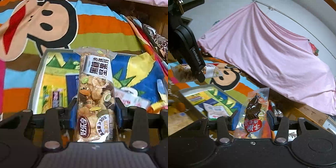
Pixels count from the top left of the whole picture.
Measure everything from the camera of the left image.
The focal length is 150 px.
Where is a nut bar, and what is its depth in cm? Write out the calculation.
Pixel: (95, 94)
Endpoints: (77, 95), (114, 95)
Size in the image = 114 − 77 = 37 px
True size ≈ 3.5 cm
Depth = focal length × true size ÷ size in the image = 150 × 3.5 ÷ 37 = 14.2 cm
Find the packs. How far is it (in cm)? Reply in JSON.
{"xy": [54, 97], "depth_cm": 33.9}
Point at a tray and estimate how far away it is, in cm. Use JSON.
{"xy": [35, 84], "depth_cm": 33.9}
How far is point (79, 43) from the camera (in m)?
0.51
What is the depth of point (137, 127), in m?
0.07
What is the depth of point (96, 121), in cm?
11.7
